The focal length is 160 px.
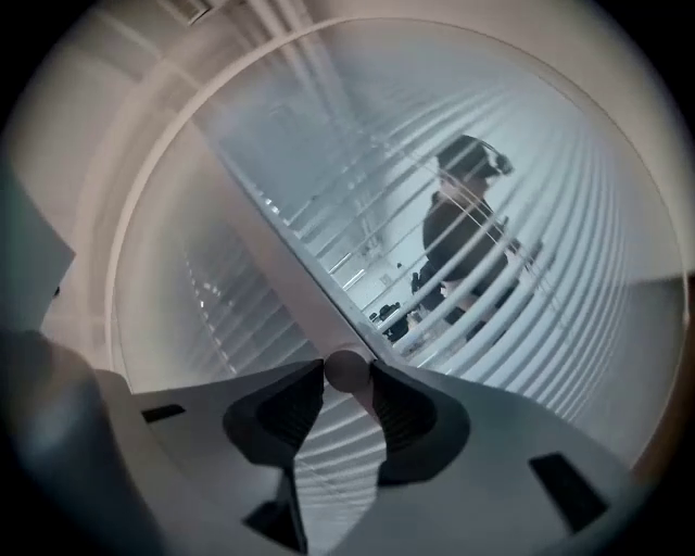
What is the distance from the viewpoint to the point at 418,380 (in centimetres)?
6.7

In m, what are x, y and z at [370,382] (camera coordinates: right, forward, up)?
(0.016, 0.098, -0.069)

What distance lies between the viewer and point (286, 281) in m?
0.133

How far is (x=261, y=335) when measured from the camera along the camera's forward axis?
16.1cm

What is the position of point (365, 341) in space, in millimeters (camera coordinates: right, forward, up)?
(13, 118, -47)

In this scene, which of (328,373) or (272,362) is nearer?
(328,373)

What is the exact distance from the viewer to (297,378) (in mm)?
74

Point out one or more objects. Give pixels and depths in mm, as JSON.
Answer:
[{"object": "post", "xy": [272, 261], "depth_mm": 139}, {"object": "small round grey knob", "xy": [345, 371], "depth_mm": 100}]

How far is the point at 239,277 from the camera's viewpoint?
17.4 centimetres

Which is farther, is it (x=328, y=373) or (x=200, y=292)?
(x=200, y=292)

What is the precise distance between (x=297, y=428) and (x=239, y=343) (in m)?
0.145

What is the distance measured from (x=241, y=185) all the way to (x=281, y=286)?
0.149m

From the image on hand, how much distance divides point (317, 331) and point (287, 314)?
5.2 centimetres

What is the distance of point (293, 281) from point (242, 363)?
13.4 centimetres

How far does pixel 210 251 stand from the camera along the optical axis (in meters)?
0.191

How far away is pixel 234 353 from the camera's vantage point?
171mm

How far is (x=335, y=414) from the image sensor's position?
0.409 feet
